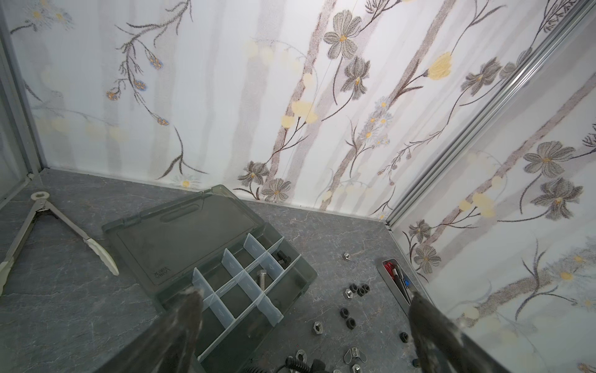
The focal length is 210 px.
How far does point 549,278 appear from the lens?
0.559 metres

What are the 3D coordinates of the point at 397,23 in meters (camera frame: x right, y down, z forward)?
(0.233, -0.378, 0.524)

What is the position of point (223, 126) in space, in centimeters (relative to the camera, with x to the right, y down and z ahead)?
(-22.4, -14.8, 57.0)

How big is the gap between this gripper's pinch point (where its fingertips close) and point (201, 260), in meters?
0.457

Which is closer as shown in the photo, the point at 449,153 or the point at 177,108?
the point at 177,108

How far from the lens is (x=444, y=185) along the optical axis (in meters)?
0.839

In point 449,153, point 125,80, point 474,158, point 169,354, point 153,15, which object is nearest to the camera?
point 169,354

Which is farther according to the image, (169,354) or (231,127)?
(231,127)

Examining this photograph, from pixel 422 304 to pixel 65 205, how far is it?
0.670 meters

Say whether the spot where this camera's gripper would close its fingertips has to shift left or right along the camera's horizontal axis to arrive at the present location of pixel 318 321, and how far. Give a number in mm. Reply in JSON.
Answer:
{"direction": "right", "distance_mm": 32}

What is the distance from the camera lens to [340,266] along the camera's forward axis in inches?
26.06

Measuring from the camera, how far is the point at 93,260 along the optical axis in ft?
1.315

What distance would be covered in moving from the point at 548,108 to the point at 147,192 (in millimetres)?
1168

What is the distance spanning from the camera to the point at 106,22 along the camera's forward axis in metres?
0.393

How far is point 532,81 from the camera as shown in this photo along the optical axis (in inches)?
25.92

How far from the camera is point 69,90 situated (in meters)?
0.439

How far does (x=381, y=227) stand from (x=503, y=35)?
71.1 centimetres

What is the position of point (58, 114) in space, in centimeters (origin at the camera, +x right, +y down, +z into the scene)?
(-54.4, -14.3, 45.8)

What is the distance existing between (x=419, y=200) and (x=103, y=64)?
1.087 m

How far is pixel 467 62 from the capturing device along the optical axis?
2.079 ft

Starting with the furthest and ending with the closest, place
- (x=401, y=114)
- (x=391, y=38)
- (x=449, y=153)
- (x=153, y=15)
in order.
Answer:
(x=449, y=153), (x=401, y=114), (x=391, y=38), (x=153, y=15)

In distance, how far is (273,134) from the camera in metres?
0.622

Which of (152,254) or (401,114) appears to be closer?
(152,254)

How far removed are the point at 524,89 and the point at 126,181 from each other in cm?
122.2

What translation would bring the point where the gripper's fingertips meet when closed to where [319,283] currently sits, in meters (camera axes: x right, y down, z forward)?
(0.042, 0.209, 0.489)

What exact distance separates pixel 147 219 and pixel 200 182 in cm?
18.6

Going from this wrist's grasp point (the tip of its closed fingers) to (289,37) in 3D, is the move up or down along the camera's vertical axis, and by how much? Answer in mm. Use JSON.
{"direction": "up", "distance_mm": 369}
